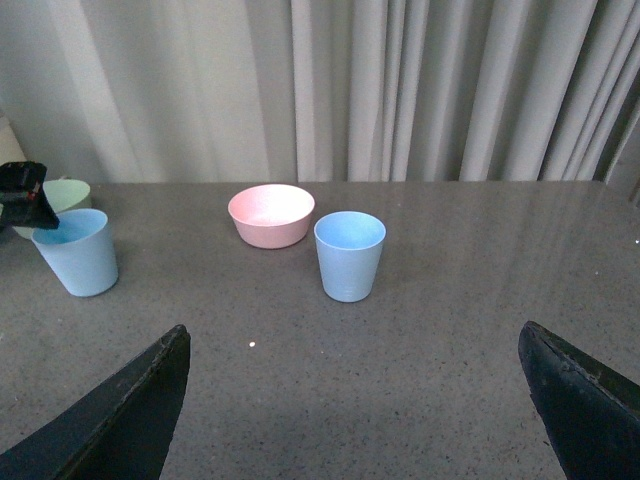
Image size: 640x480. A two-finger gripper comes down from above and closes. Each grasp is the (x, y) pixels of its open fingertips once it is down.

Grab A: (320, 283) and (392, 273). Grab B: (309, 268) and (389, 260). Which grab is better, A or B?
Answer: B

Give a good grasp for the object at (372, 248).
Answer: [[310, 265], [387, 264]]

